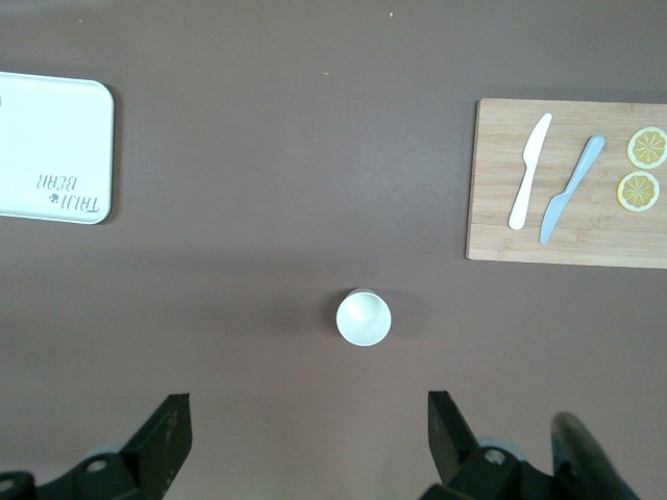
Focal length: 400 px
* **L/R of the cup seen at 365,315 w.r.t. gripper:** Right.
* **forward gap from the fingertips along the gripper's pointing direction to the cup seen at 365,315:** 39.5 cm.
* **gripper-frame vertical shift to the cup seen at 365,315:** Down 7.5 cm.
